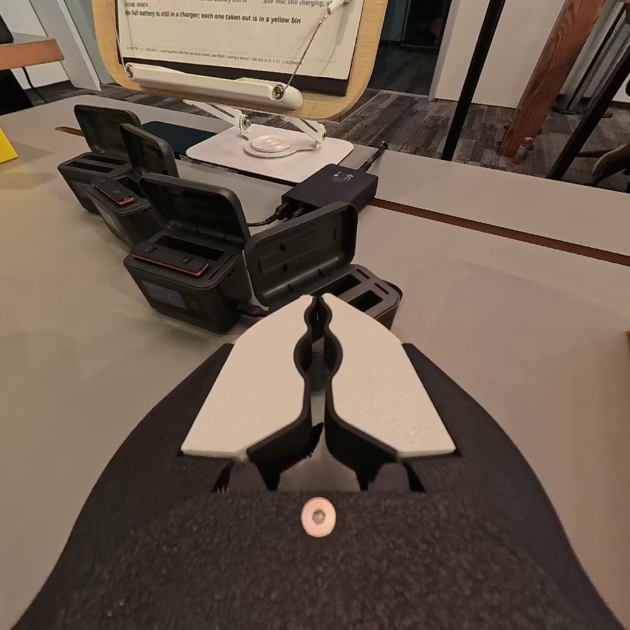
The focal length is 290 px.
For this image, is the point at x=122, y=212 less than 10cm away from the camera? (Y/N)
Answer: N.
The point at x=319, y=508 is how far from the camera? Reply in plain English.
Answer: Estimated at 5.1cm.
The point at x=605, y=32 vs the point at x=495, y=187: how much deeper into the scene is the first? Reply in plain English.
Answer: About 220.5cm further away.
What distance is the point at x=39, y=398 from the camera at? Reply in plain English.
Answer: 18.7cm.
